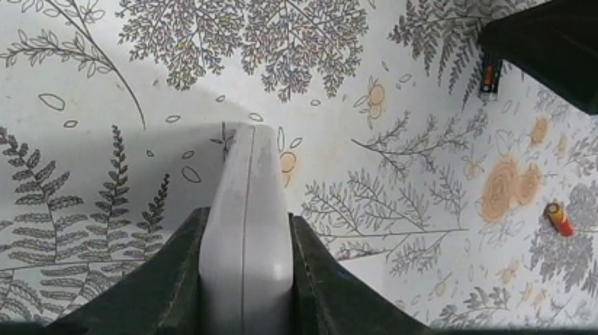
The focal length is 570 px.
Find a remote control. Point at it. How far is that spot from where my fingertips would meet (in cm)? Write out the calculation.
Where the fingertips would meet: pixel (249, 226), depth ~ 14.9 cm
Remote control: pixel (244, 334), depth ~ 9.5 cm
Forward = object depth - fingertip depth = 9.5 - 14.9 = -5.4 cm
Right of the fingertips ~ 0.0 cm
Down from the fingertips ~ 1.2 cm
Total distance = sqrt(forward**2 + right**2 + down**2) = sqrt((-5.4)**2 + 0.0**2 + 1.2**2) = 5.5 cm
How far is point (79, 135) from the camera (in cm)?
18.2
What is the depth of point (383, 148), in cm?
28.4
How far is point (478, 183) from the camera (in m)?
0.35
